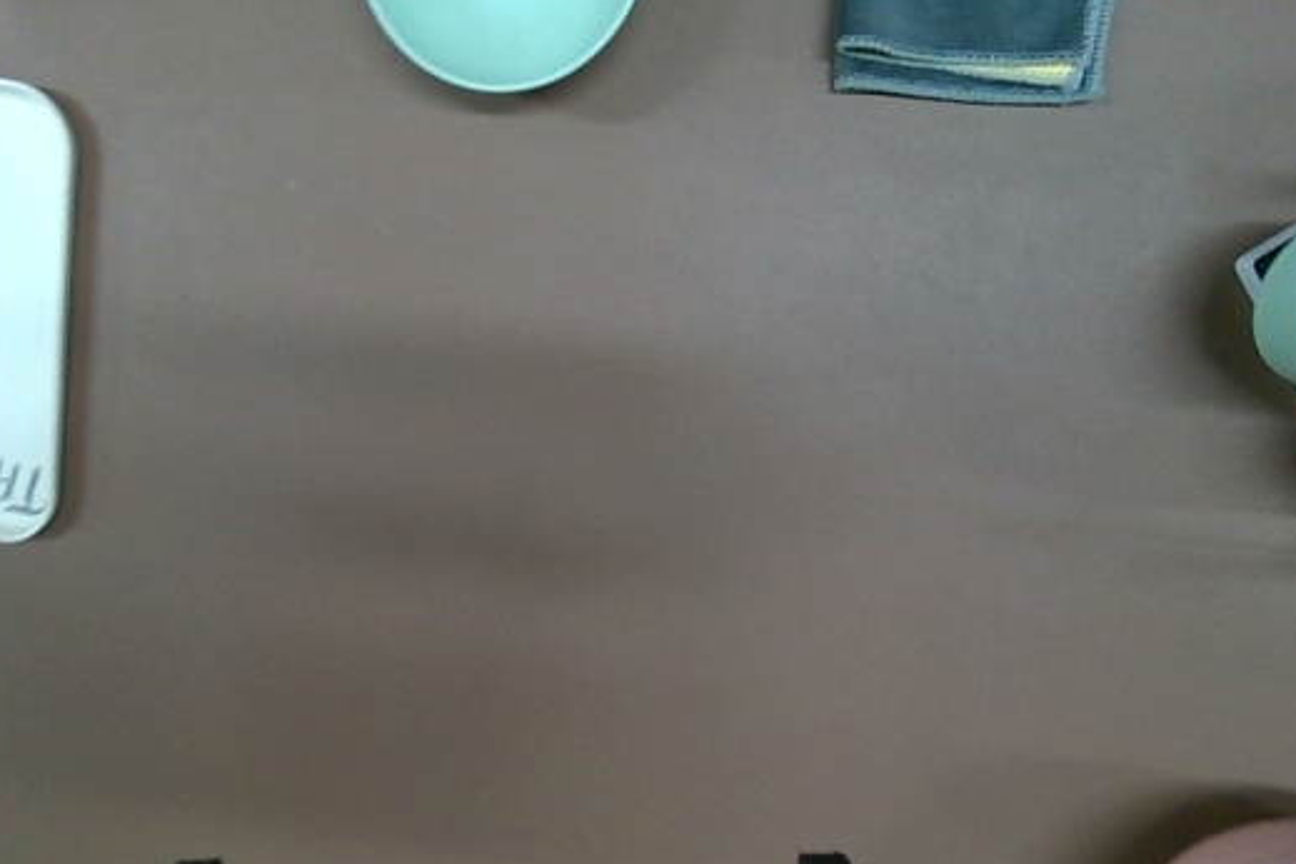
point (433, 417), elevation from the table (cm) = 0.0
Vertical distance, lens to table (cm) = 51.8
